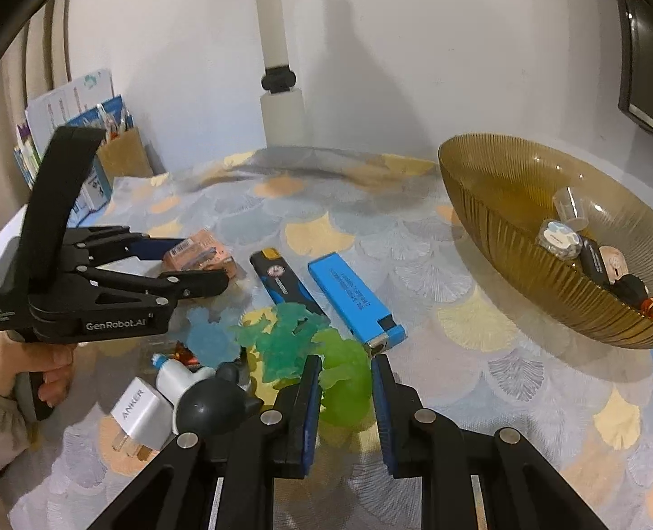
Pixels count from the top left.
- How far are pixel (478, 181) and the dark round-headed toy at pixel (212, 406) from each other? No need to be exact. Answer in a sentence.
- The vector from pixel (478, 181) to the dark round-headed toy at pixel (212, 406) has a length of 30 centimetres.
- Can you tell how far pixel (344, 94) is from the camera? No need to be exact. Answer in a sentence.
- Relative to the camera, pixel (344, 94) sits at a depth of 30 centimetres.
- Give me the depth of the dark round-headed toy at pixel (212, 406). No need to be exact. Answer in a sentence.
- The range from the camera to the dark round-headed toy at pixel (212, 406) is 10 centimetres.
